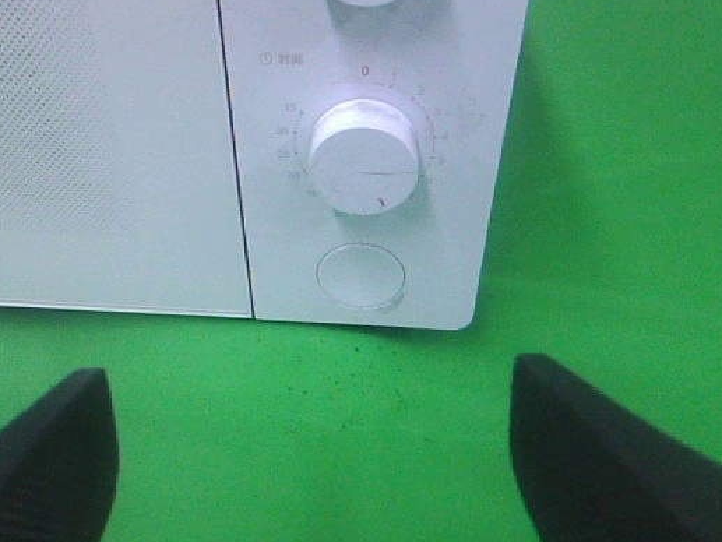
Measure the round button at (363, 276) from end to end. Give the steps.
Actual span ≈ 3.5 cm
Edges: (317, 276), (404, 276)
Span in the image = 404 - 317 = 87 px
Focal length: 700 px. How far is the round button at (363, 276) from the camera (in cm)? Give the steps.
Depth = focal length × actual span / span in the image = 700 × 3.5 / 87 = 28.2 cm
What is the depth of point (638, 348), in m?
0.313
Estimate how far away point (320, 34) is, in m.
0.219
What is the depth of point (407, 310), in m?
0.291
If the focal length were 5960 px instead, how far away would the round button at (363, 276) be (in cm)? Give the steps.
Depth = focal length × actual span / span in the image = 5960 × 3.5 / 87 = 239.8 cm
